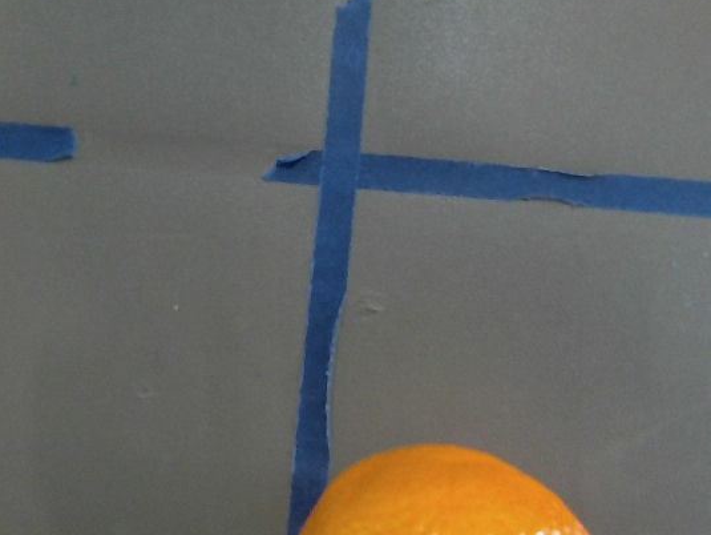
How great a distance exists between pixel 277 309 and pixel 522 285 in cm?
6.7

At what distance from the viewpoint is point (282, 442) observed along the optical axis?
0.164m

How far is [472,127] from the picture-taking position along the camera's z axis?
0.169 meters

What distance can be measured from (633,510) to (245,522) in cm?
10.3

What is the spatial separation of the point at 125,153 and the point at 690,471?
0.574 feet

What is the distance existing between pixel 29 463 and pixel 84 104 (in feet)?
0.318

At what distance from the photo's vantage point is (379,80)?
0.169 metres

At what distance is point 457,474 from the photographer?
0.130m

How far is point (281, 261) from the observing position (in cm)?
16.6

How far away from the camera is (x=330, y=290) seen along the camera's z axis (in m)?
0.166

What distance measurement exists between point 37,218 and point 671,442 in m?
0.181

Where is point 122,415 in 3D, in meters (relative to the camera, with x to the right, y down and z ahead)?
(-0.062, 0.039, 0.164)

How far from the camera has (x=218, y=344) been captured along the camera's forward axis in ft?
0.542

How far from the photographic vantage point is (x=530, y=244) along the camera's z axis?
167 mm

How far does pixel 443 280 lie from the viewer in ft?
0.547

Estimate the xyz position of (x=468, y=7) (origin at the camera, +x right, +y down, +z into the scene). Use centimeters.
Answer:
(3.2, -7.3, 17.1)

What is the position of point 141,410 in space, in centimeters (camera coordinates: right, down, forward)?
(-5.7, 3.8, 16.4)
